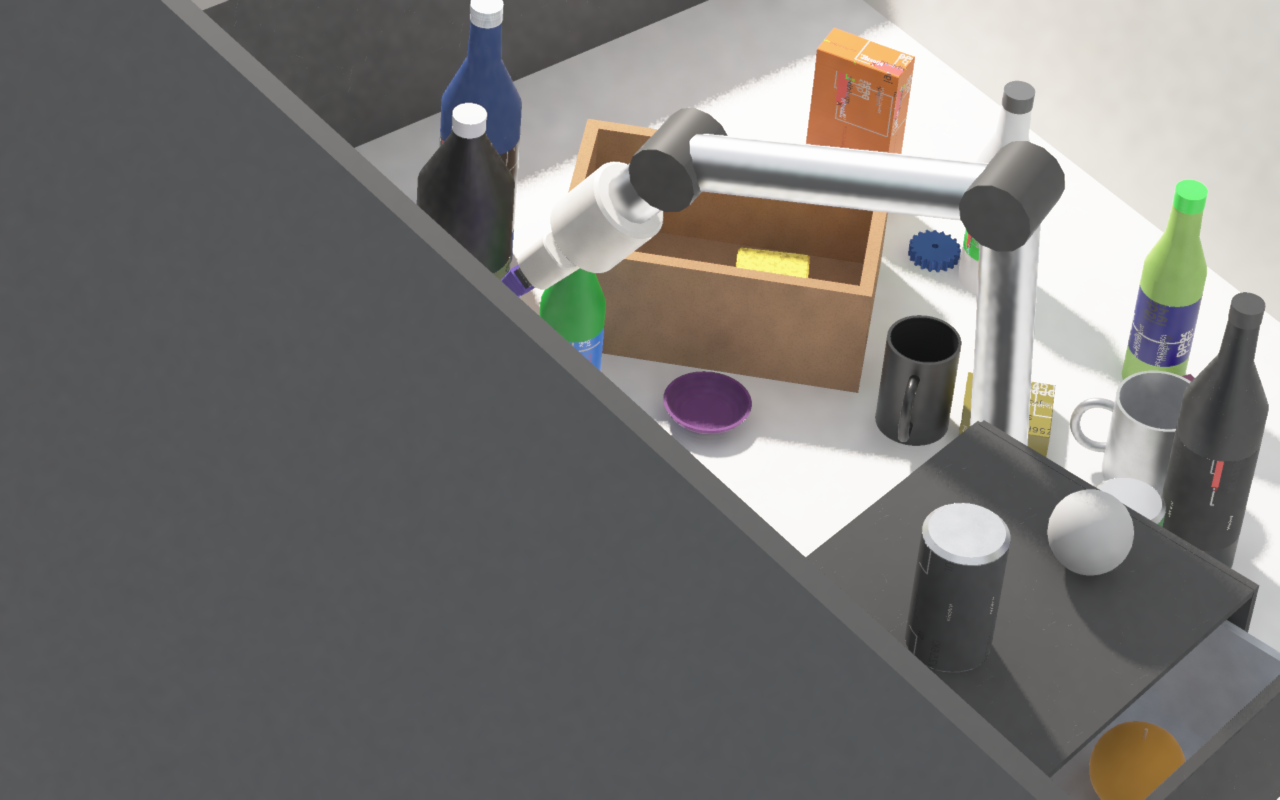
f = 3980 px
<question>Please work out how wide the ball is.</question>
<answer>I'd put it at 0.07 m.</answer>
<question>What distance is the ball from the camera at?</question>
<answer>Roughly 3.06 m from the viewpoint.</answer>
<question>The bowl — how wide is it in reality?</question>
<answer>Probably around 0.08 m.</answer>
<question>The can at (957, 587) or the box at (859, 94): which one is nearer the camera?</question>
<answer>The can is closer.</answer>
